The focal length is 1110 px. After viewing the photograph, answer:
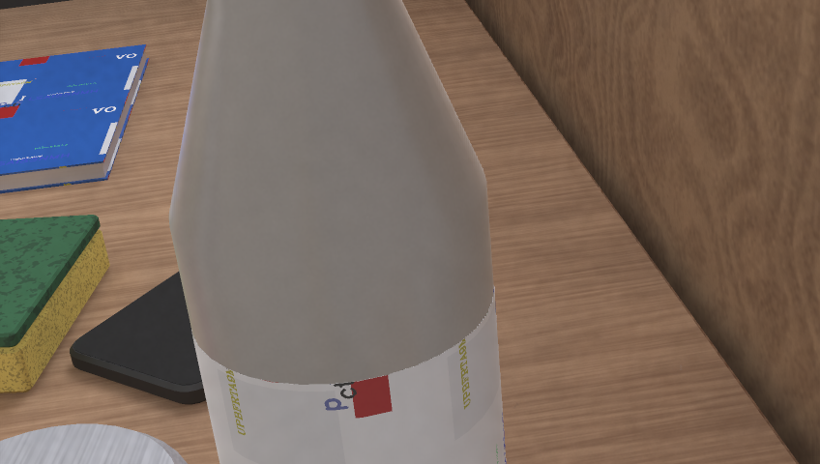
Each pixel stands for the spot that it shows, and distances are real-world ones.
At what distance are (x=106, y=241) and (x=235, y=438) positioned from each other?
0.328 m

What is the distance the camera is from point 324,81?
18.0 centimetres

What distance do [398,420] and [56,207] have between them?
40.2 cm

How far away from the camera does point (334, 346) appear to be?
0.191 meters

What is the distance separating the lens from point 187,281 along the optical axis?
0.202 meters

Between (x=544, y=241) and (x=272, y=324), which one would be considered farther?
(x=544, y=241)

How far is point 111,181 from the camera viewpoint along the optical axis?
1.909ft

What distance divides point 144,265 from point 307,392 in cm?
31.4

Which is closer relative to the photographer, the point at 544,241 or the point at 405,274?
the point at 405,274

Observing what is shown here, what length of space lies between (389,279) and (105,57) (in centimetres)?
60.5

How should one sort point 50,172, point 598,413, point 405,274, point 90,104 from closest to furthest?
point 405,274 → point 598,413 → point 50,172 → point 90,104

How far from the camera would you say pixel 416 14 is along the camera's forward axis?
807 mm

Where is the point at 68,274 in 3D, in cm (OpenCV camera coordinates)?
(-13.8, 1.7, 44.9)

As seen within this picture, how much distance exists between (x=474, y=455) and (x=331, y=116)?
0.075 meters

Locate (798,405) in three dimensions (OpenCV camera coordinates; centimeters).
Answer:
(12.4, 5.5, 35.4)

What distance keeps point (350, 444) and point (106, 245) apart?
34.2 centimetres

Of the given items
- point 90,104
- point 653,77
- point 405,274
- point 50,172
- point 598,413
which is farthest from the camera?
point 90,104

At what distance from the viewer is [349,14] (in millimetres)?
181

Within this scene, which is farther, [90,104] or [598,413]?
[90,104]

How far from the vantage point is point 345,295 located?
0.186 m

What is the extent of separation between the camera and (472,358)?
207 mm

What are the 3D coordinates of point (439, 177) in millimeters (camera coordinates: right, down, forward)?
(5, -9, 191)

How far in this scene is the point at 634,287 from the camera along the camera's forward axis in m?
0.437
